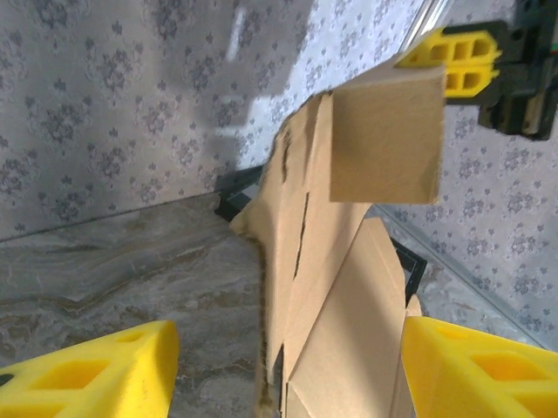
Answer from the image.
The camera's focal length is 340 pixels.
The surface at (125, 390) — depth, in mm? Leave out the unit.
66
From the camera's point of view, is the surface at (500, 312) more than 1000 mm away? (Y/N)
N.
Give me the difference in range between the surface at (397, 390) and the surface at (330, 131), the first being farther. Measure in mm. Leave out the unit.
251
